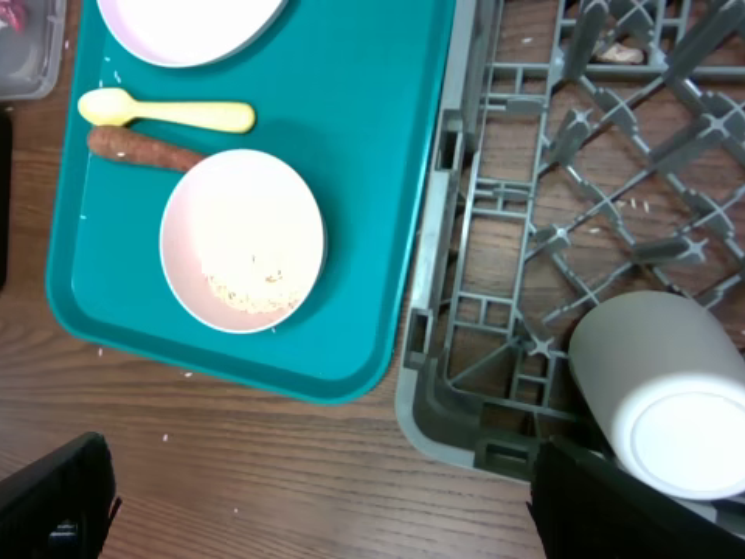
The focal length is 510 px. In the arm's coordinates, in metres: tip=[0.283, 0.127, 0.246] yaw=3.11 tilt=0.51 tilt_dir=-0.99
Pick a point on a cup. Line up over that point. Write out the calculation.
Cup: pixel (675, 387)
Going straight down, the gripper lands at: (425, 342)
Gap right in the picture ~ 0.100 m
Gap up in the picture ~ -0.009 m
Picture right, in the arm's axes = (cos(yaw), sin(yaw)) = (cos(3.11), sin(3.11)) = (-1.000, 0.032)
Picture up, in the arm's axes = (-sin(yaw), cos(yaw)) = (-0.032, -1.000)
Move = gap right * picture right + gap up * picture up = 0.100 * (-1.000, 0.032) + (-0.009) * (-0.032, -1.000) = (-0.100, 0.012) m
Target = tip + move = (0.283, 0.127) + (-0.100, 0.012) = (0.183, 0.139) m
Distance to move = sqrt((-0.100)**2 + 0.012**2) = 0.101 m
Lined up before the move (within 0.02 m)? 0.101 >= 0.02, so no
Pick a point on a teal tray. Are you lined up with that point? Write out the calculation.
Teal tray: pixel (374, 185)
Going straight down, the gripper lands at: (425, 342)
Gap right in the picture ~ -0.045 m
Gap up in the picture ~ 0.095 m
Picture right, in the arm's axes = (cos(yaw), sin(yaw)) = (cos(3.11), sin(3.11)) = (-1.000, 0.032)
Picture up, in the arm's axes = (-sin(yaw), cos(yaw)) = (-0.032, -1.000)
Move = gap right * picture right + gap up * picture up = -0.045 * (-1.000, 0.032) + 0.095 * (-0.032, -1.000) = (0.042, -0.096) m
Target = tip + move = (0.283, 0.127) + (0.042, -0.096) = (0.325, 0.031) m
Distance to move = sqrt(0.042**2 + (-0.096)**2) = 0.105 m
Lined up (within 0.02 m)? 0.105 >= 0.02, so no
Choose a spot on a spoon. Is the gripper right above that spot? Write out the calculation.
Spoon: pixel (165, 111)
Going straight down, the gripper lands at: (425, 342)
Gap right in the picture ~ -0.209 m
Gap up in the picture ~ 0.157 m
Picture right, in the arm's axes = (cos(yaw), sin(yaw)) = (cos(3.11), sin(3.11)) = (-1.000, 0.032)
Picture up, in the arm's axes = (-sin(yaw), cos(yaw)) = (-0.032, -1.000)
Move = gap right * picture right + gap up * picture up = -0.209 * (-1.000, 0.032) + 0.157 * (-0.032, -1.000) = (0.204, -0.164) m
Target = tip + move = (0.283, 0.127) + (0.204, -0.164) = (0.487, -0.037) m
Distance to move = sqrt(0.204**2 + (-0.164)**2) = 0.262 m
Lined up (within 0.02 m)? 0.262 >= 0.02, so no
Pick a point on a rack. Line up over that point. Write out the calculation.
Rack: pixel (638, 171)
Going straight down, the gripper lands at: (425, 342)
Gap right in the picture ~ 0.115 m
Gap up in the picture ~ 0.097 m
Picture right, in the arm's axes = (cos(yaw), sin(yaw)) = (cos(3.11), sin(3.11)) = (-1.000, 0.032)
Picture up, in the arm's axes = (-sin(yaw), cos(yaw)) = (-0.032, -1.000)
Move = gap right * picture right + gap up * picture up = 0.115 * (-1.000, 0.032) + 0.097 * (-0.032, -1.000) = (-0.118, -0.093) m
Target = tip + move = (0.283, 0.127) + (-0.118, -0.093) = (0.165, 0.034) m
Distance to move = sqrt((-0.118)**2 + (-0.093)**2) = 0.150 m
Lined up before the move (within 0.02 m)? 0.150 >= 0.02, so no
